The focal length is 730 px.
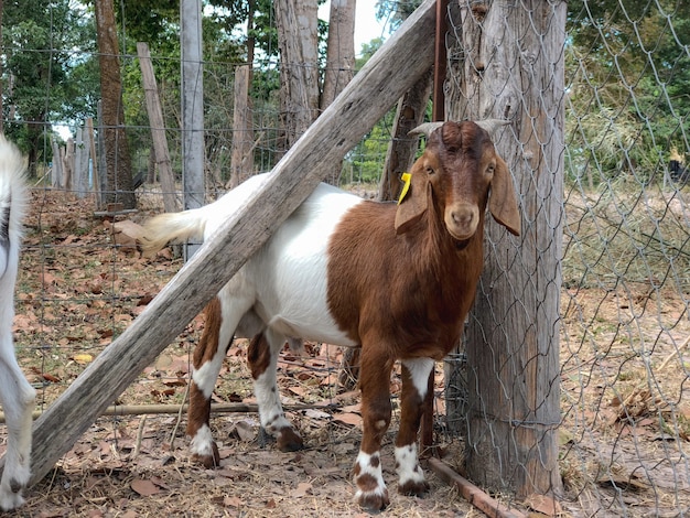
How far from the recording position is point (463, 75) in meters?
3.65

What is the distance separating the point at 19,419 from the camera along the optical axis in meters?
3.31

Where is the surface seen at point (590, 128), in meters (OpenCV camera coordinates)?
(3.29, -1.75, 9.86)

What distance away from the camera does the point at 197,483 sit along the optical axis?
148 inches

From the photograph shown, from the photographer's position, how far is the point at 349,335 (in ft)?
12.6

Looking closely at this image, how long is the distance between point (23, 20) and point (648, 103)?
24704mm

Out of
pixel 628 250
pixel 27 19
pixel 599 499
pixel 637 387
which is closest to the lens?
pixel 599 499

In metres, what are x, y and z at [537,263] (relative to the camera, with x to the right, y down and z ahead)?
(0.85, 0.02, 3.24)

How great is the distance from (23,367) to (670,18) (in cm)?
469

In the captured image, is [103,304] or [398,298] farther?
[103,304]

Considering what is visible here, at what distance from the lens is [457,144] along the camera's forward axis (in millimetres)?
2957

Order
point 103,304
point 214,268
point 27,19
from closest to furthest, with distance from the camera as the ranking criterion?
point 214,268 < point 103,304 < point 27,19

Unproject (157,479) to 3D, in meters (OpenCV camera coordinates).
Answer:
(-0.96, 1.13, 3.75)

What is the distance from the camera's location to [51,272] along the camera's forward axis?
8.04 metres

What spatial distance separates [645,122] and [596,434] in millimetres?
2513

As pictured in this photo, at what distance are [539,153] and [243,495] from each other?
2.17 meters

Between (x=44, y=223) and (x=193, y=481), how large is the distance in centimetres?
893

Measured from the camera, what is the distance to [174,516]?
3387 mm

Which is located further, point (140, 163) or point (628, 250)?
point (140, 163)

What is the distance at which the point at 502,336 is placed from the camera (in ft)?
11.3

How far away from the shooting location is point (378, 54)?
12.4 ft

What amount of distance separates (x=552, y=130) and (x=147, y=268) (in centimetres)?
607
